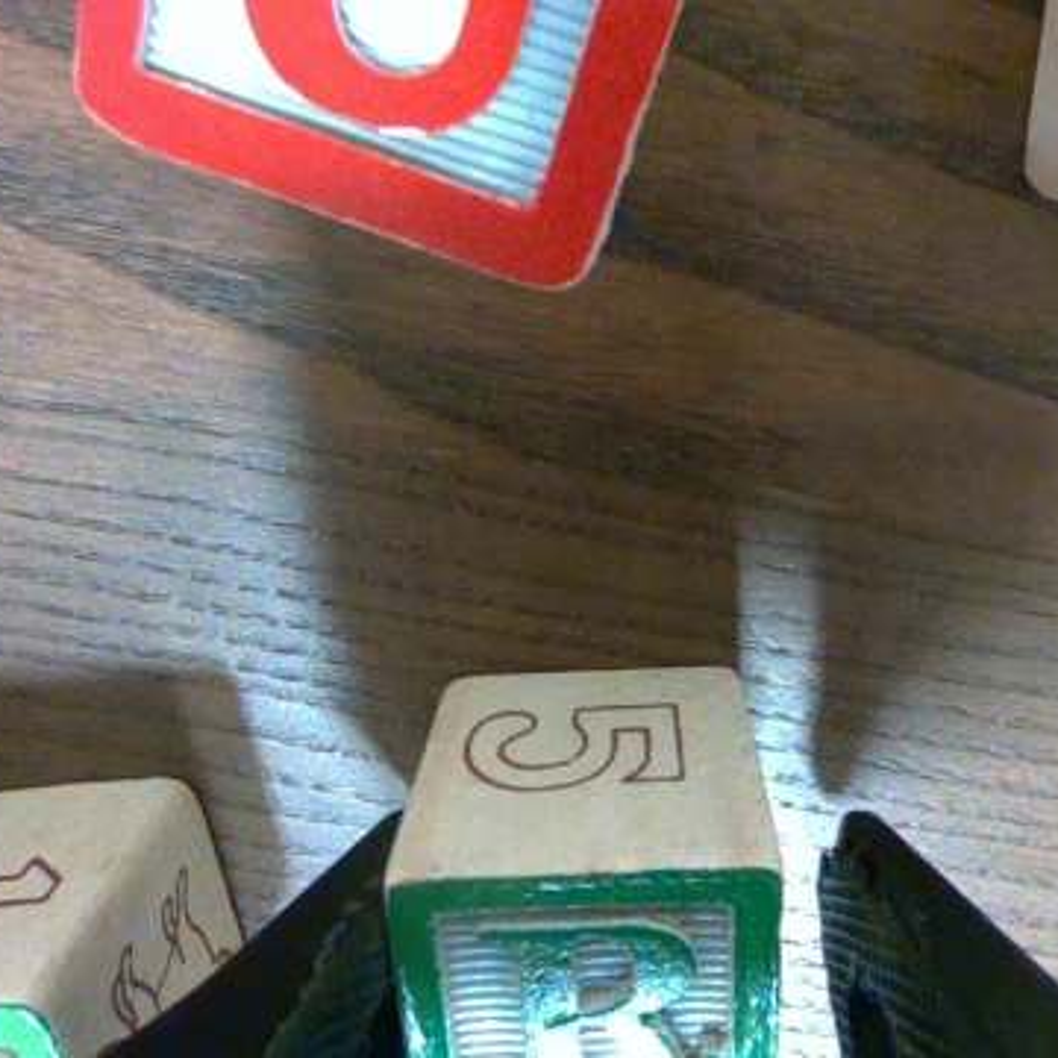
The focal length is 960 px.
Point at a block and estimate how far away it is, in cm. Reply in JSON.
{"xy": [586, 891], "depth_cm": 7.1}
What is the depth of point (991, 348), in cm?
8.7
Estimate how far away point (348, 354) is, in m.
0.087
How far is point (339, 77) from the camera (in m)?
0.051
